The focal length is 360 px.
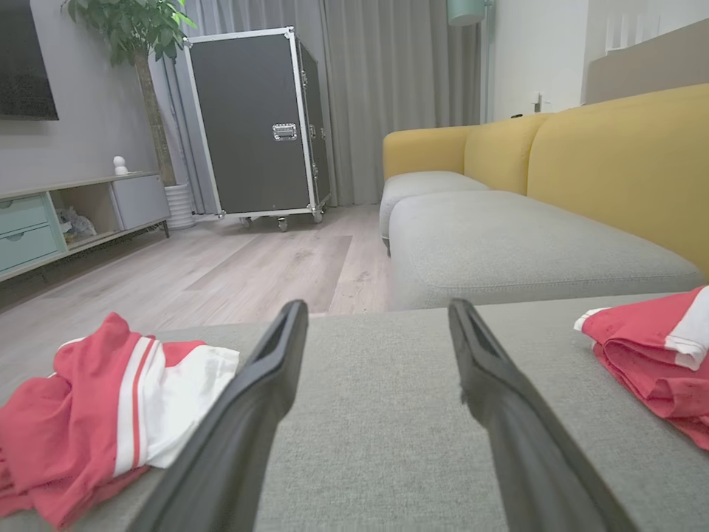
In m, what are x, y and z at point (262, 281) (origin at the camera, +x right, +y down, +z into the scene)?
(-0.436, 0.074, 1.754)

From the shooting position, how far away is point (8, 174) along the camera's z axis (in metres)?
1.991

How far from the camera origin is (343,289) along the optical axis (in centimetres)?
156.7

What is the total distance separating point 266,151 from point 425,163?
1.164 metres

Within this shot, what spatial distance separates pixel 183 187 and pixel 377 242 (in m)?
1.805

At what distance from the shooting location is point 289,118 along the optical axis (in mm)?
2483

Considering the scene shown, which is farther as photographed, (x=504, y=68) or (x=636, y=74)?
(x=504, y=68)

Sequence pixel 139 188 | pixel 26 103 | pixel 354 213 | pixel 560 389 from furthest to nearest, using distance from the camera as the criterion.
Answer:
pixel 354 213 → pixel 139 188 → pixel 26 103 → pixel 560 389

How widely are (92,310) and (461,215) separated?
1.552 m

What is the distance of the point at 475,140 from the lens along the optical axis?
2.404 metres

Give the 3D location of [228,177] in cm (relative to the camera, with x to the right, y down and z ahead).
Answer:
(-87.9, -61.7, 261.2)

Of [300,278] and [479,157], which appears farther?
[479,157]

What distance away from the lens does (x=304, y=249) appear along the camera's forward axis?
2214 mm

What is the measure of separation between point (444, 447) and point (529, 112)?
2.521 metres

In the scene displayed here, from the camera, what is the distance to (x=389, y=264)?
1834mm

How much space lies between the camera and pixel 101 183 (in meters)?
2.294

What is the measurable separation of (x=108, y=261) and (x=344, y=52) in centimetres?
261.5

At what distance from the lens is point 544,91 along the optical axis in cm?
202.9

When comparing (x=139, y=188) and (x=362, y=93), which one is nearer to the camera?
(x=139, y=188)

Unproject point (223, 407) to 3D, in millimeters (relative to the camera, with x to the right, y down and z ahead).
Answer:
(-25, 27, 69)

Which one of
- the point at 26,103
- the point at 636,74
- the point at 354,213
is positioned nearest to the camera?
the point at 636,74

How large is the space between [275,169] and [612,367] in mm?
2544

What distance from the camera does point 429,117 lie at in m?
3.472
